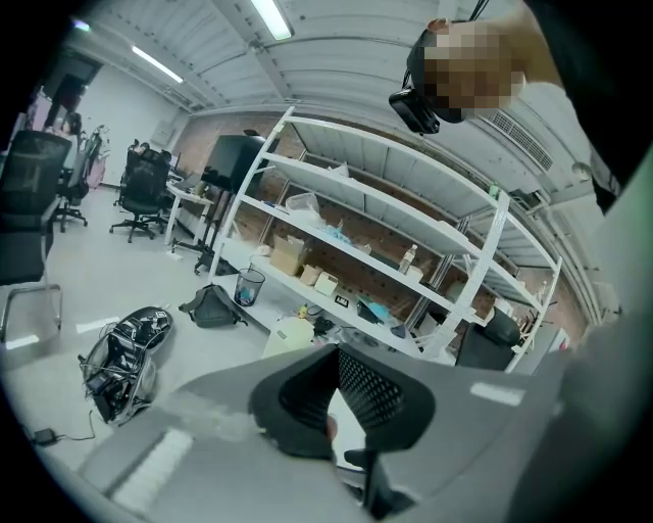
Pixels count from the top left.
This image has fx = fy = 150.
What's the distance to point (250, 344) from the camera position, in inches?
40.4 in.
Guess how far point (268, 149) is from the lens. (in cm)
116.6 cm.
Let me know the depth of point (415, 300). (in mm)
1452 mm.
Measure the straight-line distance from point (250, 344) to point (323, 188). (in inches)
57.6 in.
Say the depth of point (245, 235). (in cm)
184.8 cm.
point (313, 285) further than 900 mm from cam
Yes.
